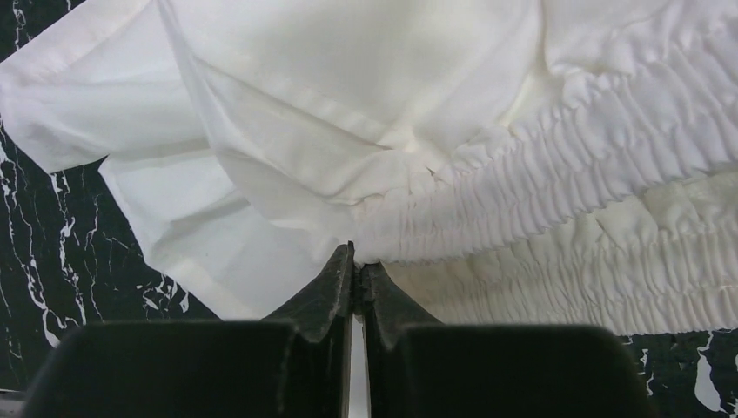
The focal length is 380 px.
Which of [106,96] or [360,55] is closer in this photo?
[360,55]

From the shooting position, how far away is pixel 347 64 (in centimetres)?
13.4

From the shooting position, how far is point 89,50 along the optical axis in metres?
0.236

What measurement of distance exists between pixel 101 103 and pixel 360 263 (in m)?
0.180

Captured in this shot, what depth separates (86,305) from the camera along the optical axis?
30.6 cm

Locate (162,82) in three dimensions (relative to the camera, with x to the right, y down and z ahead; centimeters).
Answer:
(-11.1, -7.2, 20.7)

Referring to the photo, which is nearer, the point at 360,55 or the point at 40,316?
the point at 360,55

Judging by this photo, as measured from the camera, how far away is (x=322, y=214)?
0.562 feet

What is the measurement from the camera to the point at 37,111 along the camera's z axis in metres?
0.213

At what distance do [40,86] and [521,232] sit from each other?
0.271 meters

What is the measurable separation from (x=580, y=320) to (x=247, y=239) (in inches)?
7.64

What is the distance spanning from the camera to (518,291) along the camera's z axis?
190 millimetres

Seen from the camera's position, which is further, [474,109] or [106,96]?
[106,96]

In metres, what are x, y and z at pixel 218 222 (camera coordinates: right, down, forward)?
(-0.096, 0.006, 0.251)

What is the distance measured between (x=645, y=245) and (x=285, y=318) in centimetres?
16.7

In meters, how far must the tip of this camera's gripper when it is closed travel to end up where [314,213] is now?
0.035

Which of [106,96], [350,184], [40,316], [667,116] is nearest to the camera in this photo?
[667,116]

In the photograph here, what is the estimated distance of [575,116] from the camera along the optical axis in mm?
116

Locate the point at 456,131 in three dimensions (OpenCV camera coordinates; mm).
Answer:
(35, -30, 139)

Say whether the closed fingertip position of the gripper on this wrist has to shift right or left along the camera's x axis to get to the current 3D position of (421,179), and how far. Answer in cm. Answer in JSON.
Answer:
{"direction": "right", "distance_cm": 2.5}

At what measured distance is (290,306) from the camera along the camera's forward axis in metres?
0.089

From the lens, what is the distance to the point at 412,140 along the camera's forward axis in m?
0.147

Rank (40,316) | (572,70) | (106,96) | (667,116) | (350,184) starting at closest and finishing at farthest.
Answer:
(667,116)
(572,70)
(350,184)
(106,96)
(40,316)

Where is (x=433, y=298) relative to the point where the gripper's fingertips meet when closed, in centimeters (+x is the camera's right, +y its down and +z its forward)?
(4.1, 2.8, 5.3)

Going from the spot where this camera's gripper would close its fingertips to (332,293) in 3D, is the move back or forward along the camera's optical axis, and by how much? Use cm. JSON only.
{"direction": "back", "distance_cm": 5.2}

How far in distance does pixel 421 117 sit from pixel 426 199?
3.2cm

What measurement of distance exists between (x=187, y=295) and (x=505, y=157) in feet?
0.778
